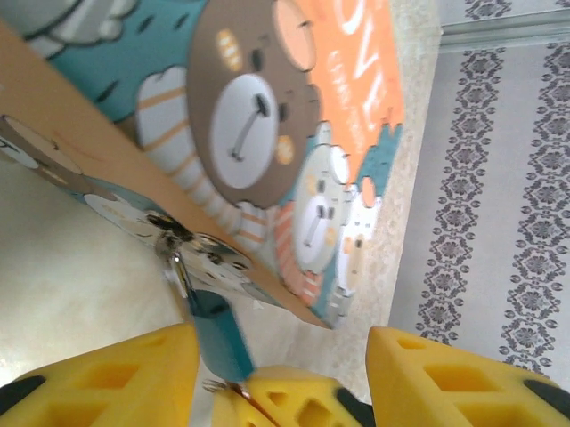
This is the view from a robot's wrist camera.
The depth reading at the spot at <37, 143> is 7.6 cm.
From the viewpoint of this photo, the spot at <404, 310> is 65.3 cm away.
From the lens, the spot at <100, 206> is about 11.4 cm away.
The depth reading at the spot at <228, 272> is 12.2 cm.
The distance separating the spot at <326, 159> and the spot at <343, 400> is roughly 8.6 cm.
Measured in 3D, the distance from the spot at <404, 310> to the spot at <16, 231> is 65.4 cm.
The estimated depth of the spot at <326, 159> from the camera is 11.6 cm.
